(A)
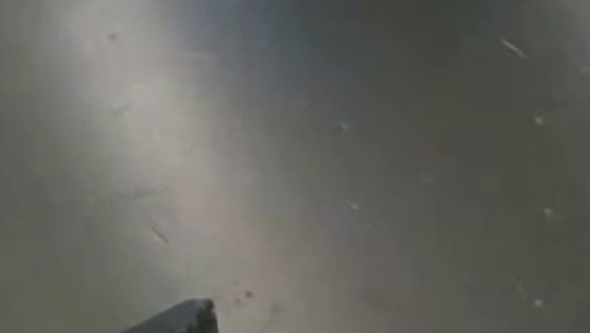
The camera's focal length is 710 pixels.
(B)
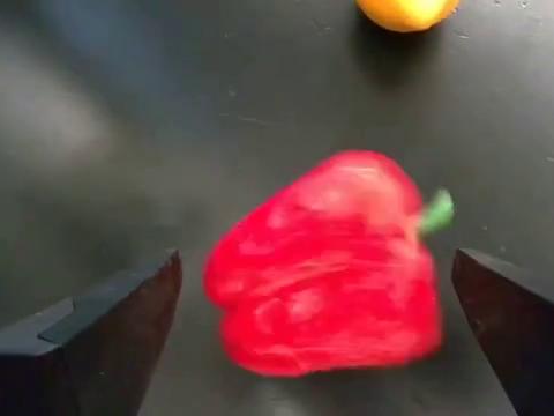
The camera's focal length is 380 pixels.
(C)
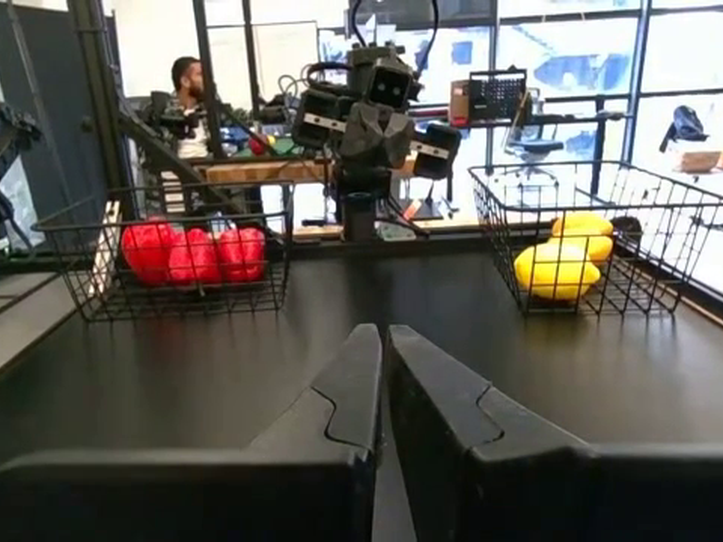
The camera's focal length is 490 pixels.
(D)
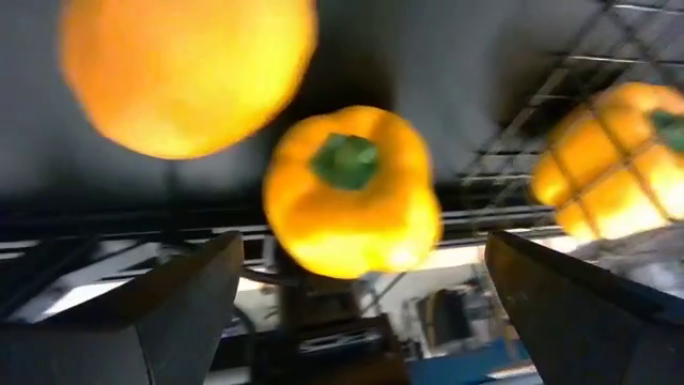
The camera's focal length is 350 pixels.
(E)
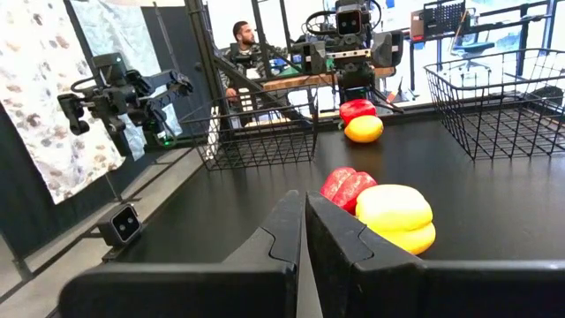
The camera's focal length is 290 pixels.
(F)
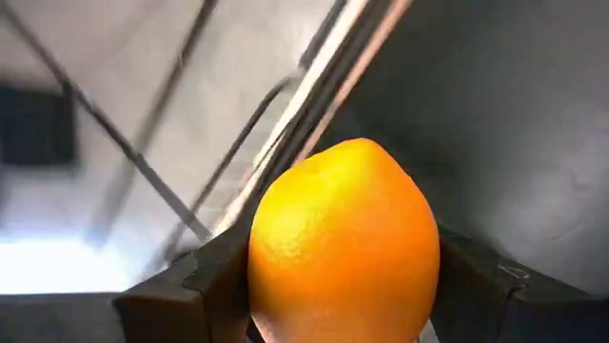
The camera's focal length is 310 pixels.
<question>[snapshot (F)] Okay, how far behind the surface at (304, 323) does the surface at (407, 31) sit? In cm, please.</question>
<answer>The gap is 20.3 centimetres.</answer>
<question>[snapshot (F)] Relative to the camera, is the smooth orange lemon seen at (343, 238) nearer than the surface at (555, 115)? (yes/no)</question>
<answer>Yes</answer>
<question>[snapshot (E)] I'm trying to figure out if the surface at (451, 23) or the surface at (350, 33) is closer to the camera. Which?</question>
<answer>The surface at (350, 33) is closest.</answer>
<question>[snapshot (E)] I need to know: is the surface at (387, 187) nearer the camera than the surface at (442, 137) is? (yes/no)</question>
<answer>Yes</answer>
